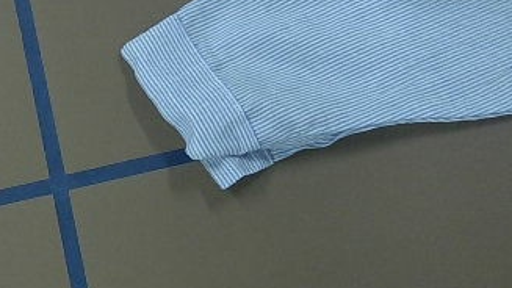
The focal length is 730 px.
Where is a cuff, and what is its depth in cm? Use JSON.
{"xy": [190, 96], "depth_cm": 44.7}
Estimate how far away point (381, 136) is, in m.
0.457
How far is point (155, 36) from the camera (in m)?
0.464
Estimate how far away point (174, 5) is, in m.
0.477
